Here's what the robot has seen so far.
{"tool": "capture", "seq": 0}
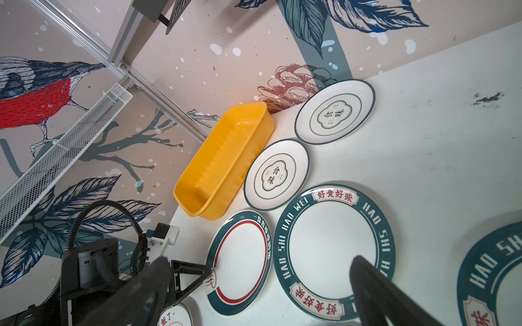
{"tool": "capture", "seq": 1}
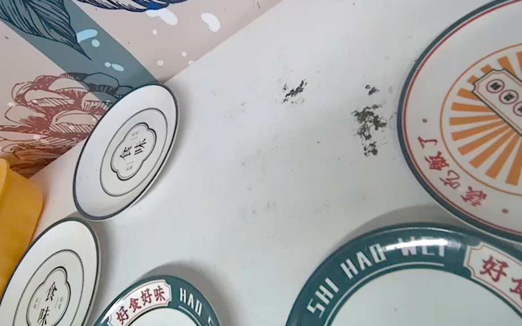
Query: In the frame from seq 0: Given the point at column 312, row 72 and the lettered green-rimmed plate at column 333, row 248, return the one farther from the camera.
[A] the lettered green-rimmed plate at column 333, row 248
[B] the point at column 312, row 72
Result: [B]
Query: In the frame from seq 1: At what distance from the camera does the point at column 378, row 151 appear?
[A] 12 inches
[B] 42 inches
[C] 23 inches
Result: [A]
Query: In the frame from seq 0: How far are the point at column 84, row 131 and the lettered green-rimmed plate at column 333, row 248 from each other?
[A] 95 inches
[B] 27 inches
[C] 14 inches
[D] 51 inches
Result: [B]
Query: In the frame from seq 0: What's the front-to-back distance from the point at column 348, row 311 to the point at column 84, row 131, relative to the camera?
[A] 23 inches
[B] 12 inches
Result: [B]
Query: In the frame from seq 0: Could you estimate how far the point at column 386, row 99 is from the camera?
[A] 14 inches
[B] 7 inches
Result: [A]
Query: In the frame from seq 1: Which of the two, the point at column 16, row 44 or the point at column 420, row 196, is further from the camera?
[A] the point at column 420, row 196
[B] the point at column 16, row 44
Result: [B]
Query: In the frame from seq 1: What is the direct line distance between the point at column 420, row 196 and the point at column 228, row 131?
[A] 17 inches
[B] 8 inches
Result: [B]
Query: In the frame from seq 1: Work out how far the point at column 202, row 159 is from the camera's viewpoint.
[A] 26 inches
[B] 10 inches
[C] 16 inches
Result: [C]
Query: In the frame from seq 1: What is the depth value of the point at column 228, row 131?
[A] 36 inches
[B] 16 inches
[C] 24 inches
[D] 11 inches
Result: [B]
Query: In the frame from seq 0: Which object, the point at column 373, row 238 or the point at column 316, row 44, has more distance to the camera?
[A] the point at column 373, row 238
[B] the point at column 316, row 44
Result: [B]
